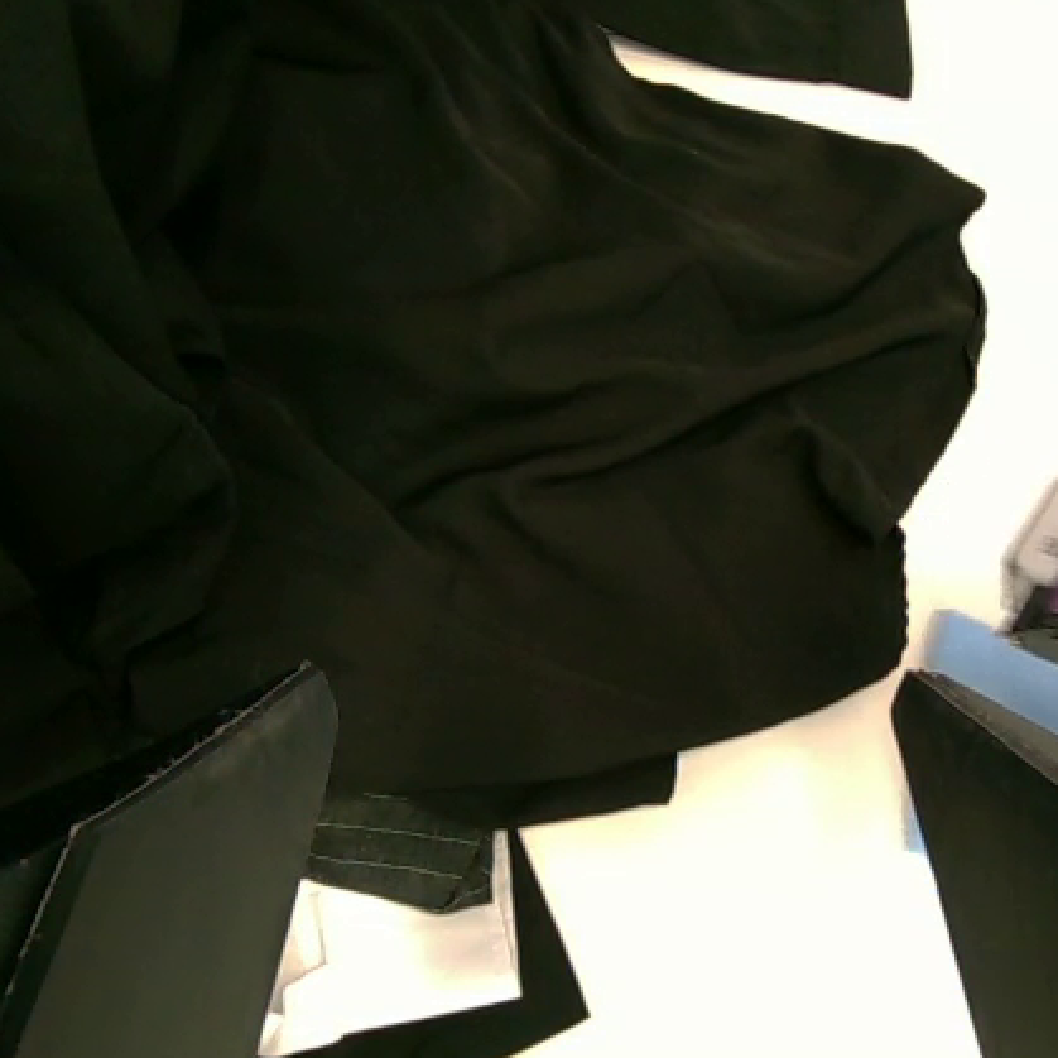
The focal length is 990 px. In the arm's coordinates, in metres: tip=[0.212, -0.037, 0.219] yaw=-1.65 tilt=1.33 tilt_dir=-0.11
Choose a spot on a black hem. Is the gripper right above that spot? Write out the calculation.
Black hem: at (900, 637)
Where the gripper would land: (529, 902)
Gap right in the picture ≈ 0.141 m
Gap up in the picture ≈ 0.105 m
Picture right, in the arm's axes = (cos(yaw), sin(yaw)) = (cos(-1.65), sin(-1.65)) = (-0.079, -0.997)
Picture up, in the arm's axes = (-sin(yaw), cos(yaw)) = (0.997, -0.079)
Move = gap right × picture right + gap up × picture up = 0.141 × (-0.079, -0.997) + 0.105 × (0.997, -0.079) = (0.094, -0.149) m
Target = tip + move = (0.212, -0.037) + (0.094, -0.149) = (0.306, -0.186) m
Distance to move = √(0.094² + (-0.149)²) = 0.176 m
Lined up (within 0.02 m)? 0.176 ≥ 0.02, so no
